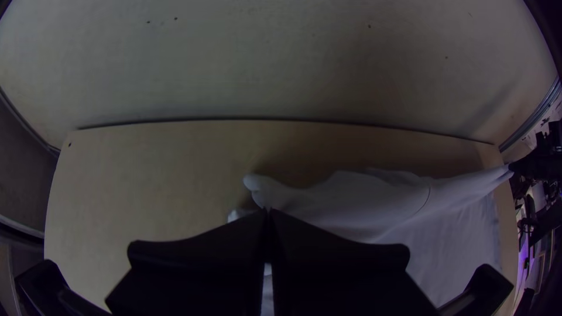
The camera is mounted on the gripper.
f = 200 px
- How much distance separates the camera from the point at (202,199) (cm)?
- Its depth is about 20.6 centimetres.
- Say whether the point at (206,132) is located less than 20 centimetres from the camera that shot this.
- No.
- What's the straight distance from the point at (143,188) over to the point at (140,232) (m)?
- About 0.052 metres.
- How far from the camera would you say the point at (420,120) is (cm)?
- The depth is 28.8 centimetres.
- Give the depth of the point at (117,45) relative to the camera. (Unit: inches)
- Looks like 5.9 inches.
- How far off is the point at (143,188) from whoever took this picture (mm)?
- The camera is 201 millimetres from the point at (143,188).
